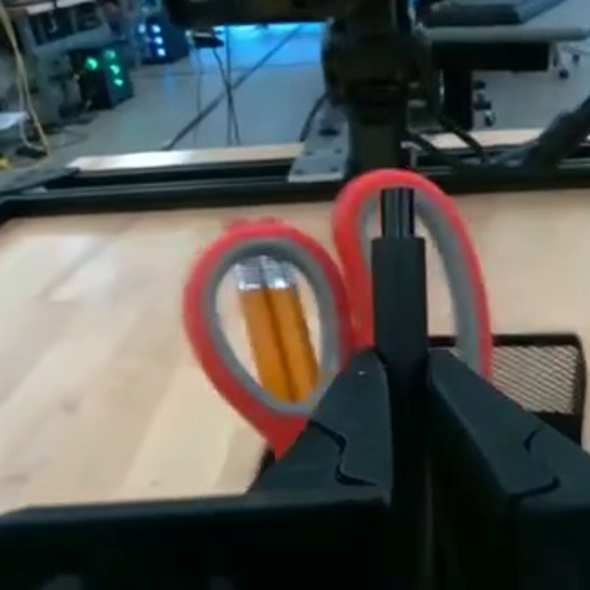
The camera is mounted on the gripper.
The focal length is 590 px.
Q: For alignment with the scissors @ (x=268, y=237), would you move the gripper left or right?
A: left
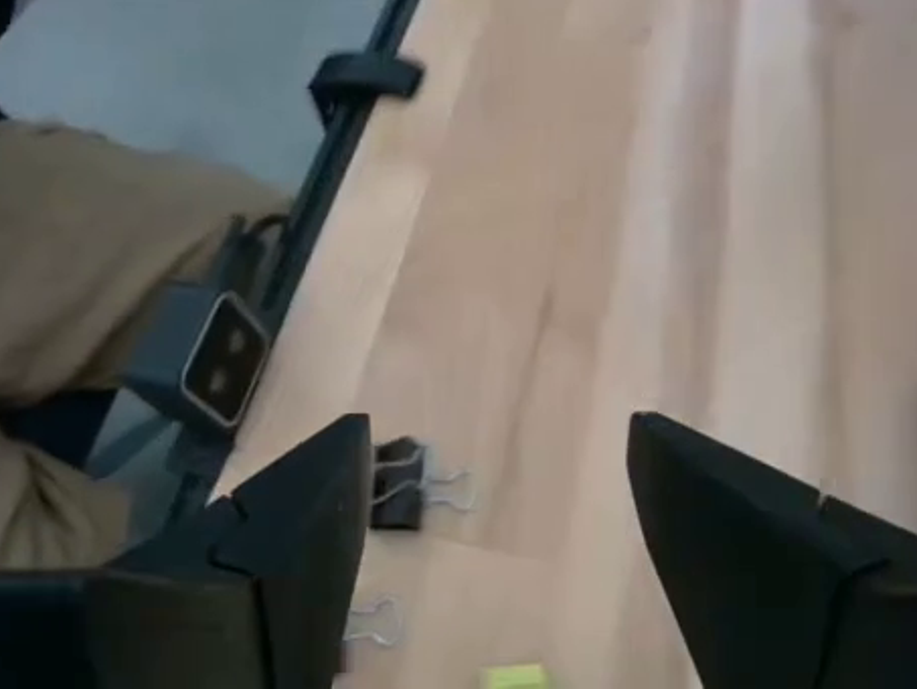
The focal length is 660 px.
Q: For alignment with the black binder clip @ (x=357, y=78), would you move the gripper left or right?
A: left
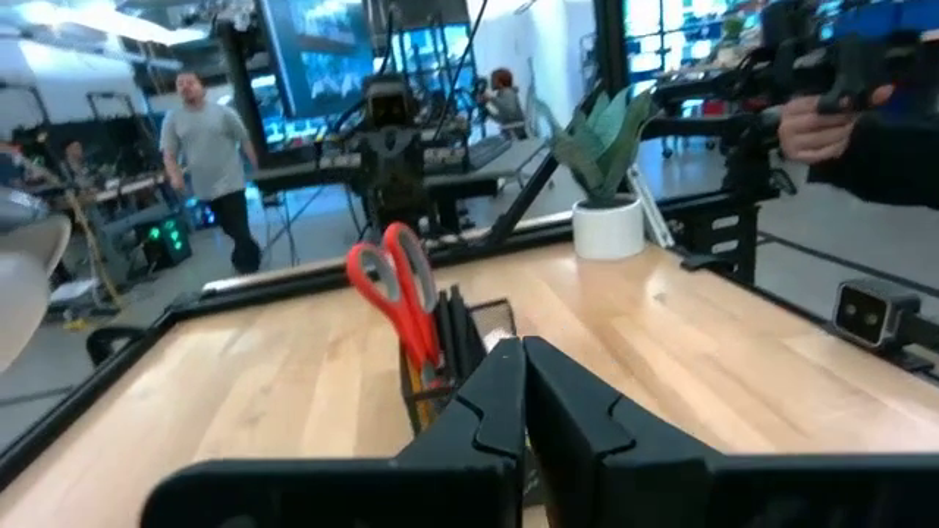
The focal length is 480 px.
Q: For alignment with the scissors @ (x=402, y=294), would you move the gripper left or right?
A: left
